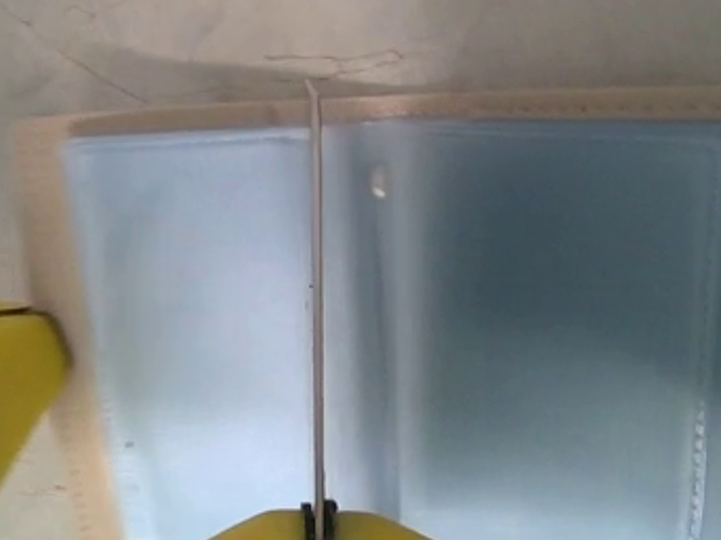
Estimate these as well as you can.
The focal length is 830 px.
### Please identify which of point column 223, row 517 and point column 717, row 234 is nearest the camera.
Point column 717, row 234

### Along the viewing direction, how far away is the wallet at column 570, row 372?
Around 141 mm

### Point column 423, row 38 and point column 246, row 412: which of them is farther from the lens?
Point column 246, row 412

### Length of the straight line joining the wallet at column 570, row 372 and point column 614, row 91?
Around 46 mm

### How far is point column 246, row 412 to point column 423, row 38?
Around 88 mm

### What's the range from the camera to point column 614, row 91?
Around 128 mm

